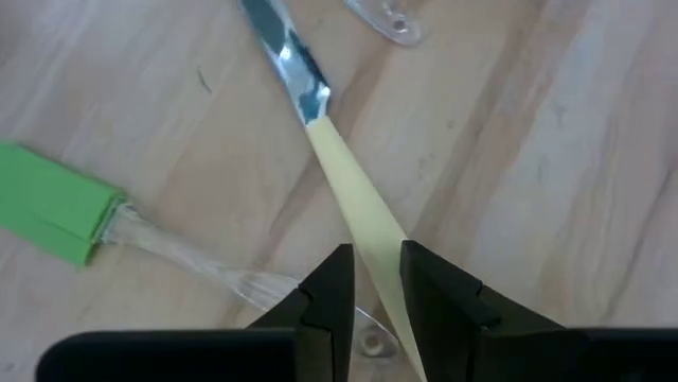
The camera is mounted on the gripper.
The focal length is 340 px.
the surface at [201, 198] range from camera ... 107 mm.
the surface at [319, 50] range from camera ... 106 mm.
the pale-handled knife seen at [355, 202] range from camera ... 101 mm.
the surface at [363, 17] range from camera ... 105 mm.
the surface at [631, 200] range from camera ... 89 mm.
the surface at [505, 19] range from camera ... 99 mm.
